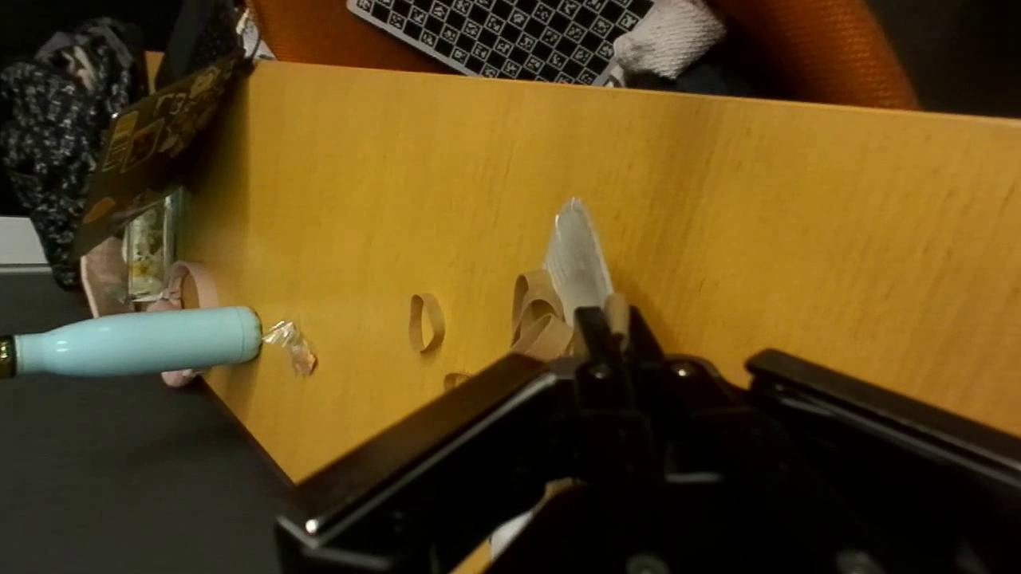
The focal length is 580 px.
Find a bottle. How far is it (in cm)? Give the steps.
Pixel: (132, 344)
Endpoints: (127, 313), (132, 374)
Span in pixels = √((132 − 127)² + (374 − 313)²) = 61 px
Real span ≈ 6.5 cm
Depth = focal length × real span ÷ span in pixels = 580 × 6.5 ÷ 61 = 61.8 cm
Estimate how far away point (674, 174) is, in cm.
32.7
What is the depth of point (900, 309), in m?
0.252
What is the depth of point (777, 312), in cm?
28.9
